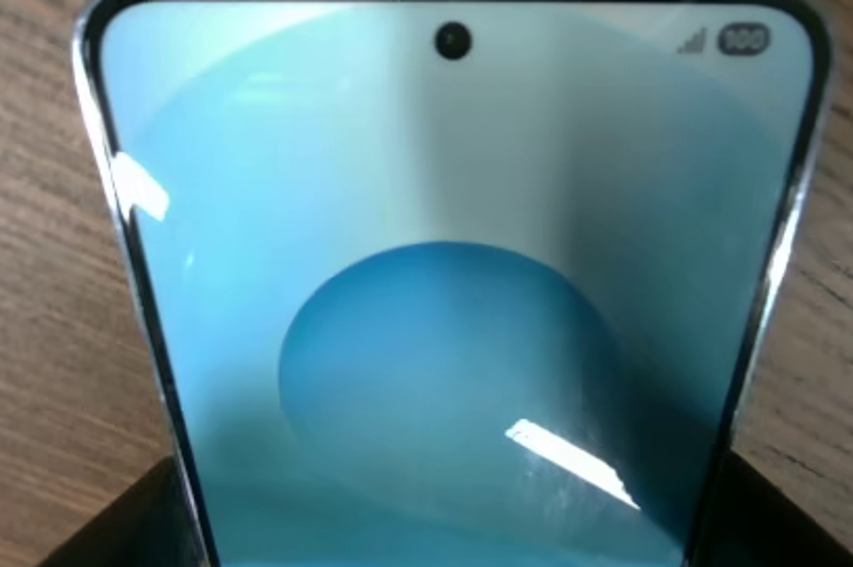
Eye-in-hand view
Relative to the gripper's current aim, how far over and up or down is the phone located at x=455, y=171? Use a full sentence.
The horizontal and vertical correction to target the phone is 0.2 centimeters to the right and 5.1 centimeters up.

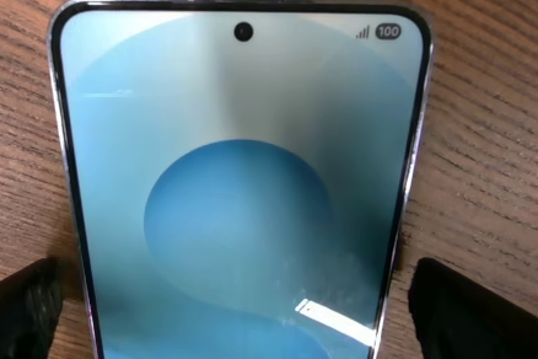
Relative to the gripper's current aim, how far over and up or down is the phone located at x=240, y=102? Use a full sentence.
The horizontal and vertical correction to target the phone is 0.1 centimeters to the right and 4.4 centimeters up.

